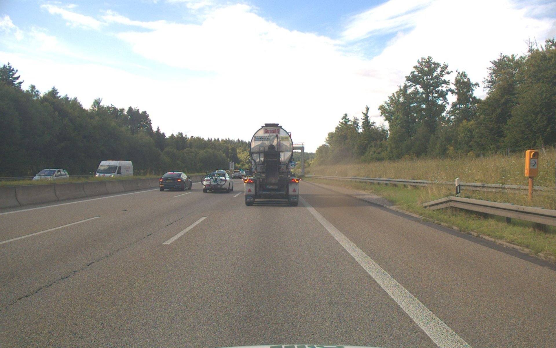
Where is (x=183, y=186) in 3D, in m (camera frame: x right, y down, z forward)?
(-7.34, 1.08, 34.71)

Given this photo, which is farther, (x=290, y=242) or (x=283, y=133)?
(x=283, y=133)

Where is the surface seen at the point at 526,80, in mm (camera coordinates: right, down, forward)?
(36128, -12761, 69390)

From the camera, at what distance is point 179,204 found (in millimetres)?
21406

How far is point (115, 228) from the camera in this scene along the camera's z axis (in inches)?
493

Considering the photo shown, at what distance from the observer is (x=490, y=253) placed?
8829mm

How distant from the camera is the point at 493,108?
74253 mm

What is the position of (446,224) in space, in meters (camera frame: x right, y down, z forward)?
(4.77, 1.49, 13.62)

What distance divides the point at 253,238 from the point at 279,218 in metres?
4.73

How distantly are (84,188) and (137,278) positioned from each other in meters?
21.8

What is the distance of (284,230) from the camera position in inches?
479

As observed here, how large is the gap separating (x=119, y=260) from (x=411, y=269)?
4.92 meters

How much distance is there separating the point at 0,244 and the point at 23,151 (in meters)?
55.7

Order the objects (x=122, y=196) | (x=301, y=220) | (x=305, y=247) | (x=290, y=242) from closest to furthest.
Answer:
(x=305, y=247), (x=290, y=242), (x=301, y=220), (x=122, y=196)

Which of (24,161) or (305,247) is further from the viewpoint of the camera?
(24,161)

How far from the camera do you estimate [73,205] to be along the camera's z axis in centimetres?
2076

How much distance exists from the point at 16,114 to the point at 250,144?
47.1 meters

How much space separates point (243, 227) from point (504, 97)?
71.9 m

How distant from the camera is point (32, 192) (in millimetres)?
20882

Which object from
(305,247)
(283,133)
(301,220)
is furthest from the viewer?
(283,133)

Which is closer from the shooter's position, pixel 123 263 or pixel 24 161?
pixel 123 263

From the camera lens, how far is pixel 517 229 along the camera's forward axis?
10.6 meters

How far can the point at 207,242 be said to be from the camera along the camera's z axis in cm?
1018
